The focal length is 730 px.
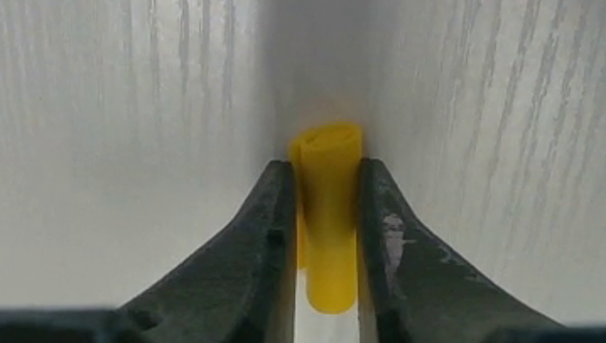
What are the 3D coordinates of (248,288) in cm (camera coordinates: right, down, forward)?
(-0.6, 1.3, 8.7)

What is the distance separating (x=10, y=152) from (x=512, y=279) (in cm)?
11.1

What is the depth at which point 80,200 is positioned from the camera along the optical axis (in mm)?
159

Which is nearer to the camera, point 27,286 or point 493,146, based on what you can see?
point 493,146

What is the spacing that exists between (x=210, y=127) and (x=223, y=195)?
16 millimetres

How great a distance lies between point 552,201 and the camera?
6.02 inches

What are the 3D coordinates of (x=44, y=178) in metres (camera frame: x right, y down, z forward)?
(-0.054, 0.001, 0.156)

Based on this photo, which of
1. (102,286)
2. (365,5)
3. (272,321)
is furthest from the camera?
(102,286)

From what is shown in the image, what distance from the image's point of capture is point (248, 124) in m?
0.15

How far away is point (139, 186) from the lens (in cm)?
15.7

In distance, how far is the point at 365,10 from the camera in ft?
0.44

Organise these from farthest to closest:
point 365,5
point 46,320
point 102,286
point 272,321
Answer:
point 102,286, point 365,5, point 272,321, point 46,320

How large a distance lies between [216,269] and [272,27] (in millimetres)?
58

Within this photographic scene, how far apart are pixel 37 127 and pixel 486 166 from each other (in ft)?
0.30

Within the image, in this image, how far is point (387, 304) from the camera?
81 mm

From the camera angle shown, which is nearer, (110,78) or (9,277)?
(110,78)

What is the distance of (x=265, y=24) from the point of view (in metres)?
0.14

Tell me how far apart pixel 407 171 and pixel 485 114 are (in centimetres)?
2.0

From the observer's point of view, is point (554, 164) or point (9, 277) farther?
point (9, 277)

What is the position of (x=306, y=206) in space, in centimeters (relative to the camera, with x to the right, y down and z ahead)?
(0.1, 0.7, 14.9)

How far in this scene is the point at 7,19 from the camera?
0.14 meters

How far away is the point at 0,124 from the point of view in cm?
15.0

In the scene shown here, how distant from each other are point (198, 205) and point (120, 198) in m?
0.02
